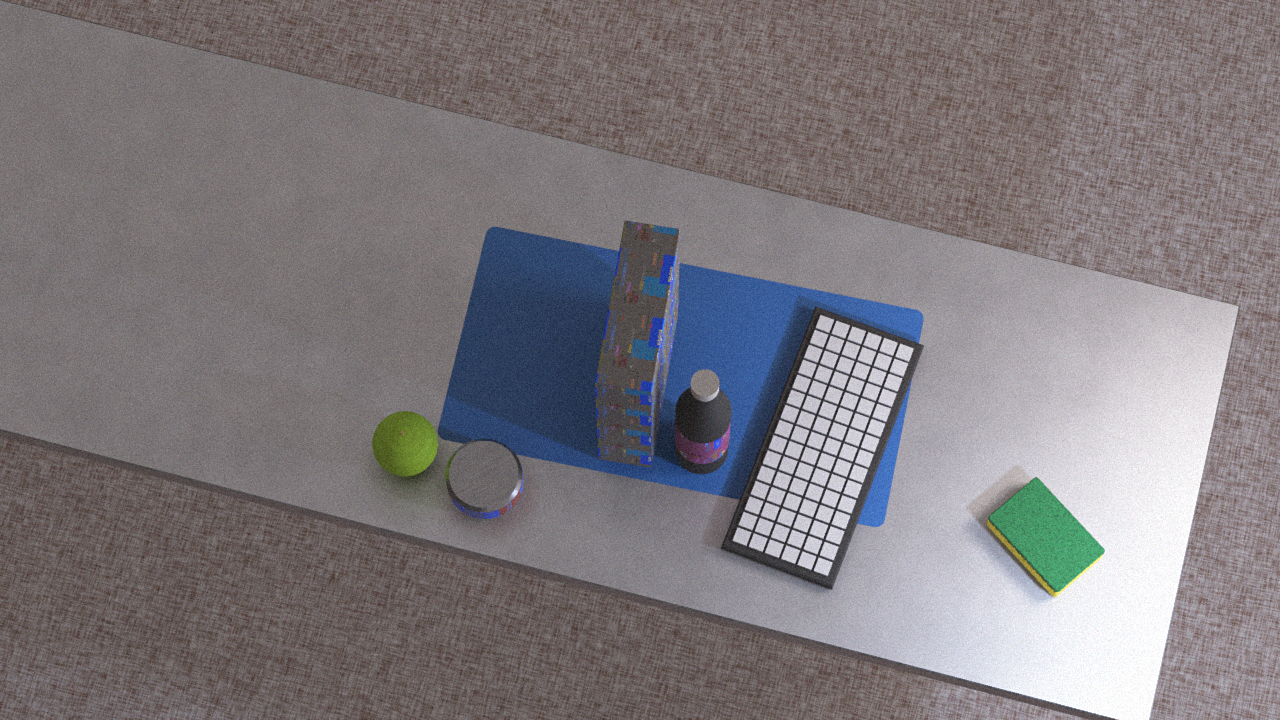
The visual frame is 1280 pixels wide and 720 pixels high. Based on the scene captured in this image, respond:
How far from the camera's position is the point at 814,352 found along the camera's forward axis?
347.3cm

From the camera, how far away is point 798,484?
11.230ft

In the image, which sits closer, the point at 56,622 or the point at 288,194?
the point at 288,194

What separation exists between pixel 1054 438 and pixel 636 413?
50.4 cm

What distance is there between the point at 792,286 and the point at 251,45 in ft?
4.47

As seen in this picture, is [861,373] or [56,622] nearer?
[861,373]

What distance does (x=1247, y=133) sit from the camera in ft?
14.89

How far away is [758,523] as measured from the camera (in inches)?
134.19

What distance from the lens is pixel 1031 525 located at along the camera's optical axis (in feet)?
11.15

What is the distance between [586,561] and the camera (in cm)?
341.3

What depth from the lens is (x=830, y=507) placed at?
3.42m

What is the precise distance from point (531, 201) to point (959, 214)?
1.11 m

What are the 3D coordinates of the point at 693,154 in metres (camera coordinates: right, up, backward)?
(0.078, 0.301, -4.531)

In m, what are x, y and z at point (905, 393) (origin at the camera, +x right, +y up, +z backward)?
(0.297, -0.037, -3.462)

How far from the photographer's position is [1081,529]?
3.40 meters

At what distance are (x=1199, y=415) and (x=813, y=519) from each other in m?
0.45

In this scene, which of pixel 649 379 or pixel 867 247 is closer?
pixel 649 379
